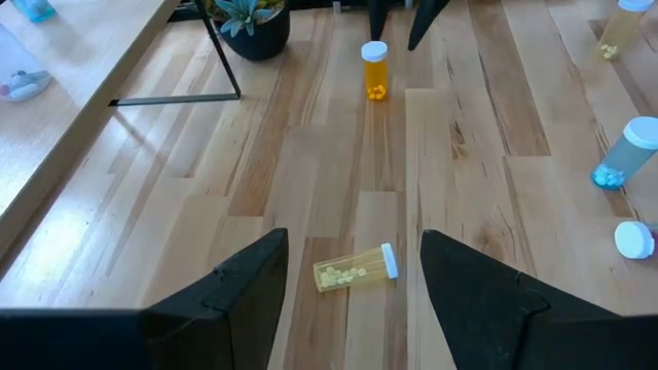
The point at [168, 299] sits six centimetres from the camera.
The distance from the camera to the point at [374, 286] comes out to twenty-seven centimetres.
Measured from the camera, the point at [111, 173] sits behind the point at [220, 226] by seven centimetres.
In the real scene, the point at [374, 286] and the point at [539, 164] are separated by nineteen centimetres, point to point.
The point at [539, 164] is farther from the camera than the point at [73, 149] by ten centimetres.
